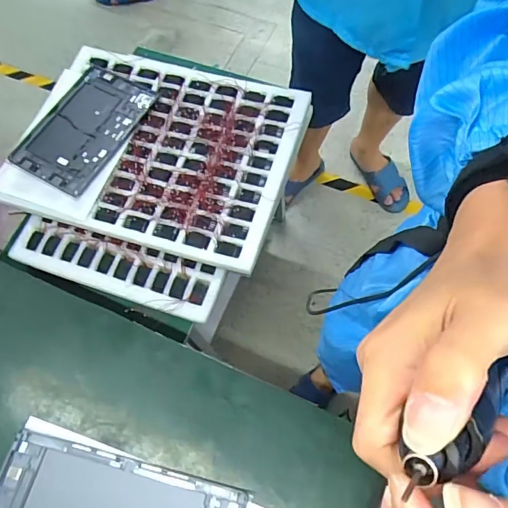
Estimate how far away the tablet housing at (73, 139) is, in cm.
85.1
